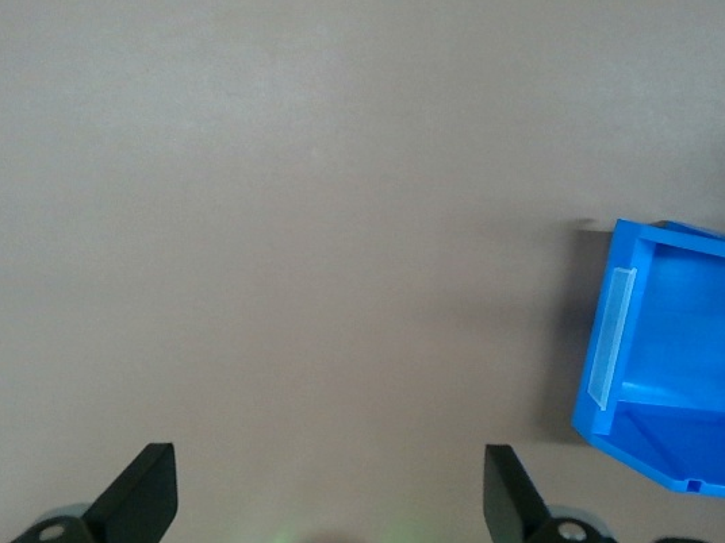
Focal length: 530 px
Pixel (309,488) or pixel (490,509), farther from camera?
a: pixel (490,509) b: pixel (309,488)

b: pixel (309,488)

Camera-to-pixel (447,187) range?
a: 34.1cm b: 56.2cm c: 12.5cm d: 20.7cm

b: 56.2cm

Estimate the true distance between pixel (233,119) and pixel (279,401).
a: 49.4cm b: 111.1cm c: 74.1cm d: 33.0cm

d: 33.0cm

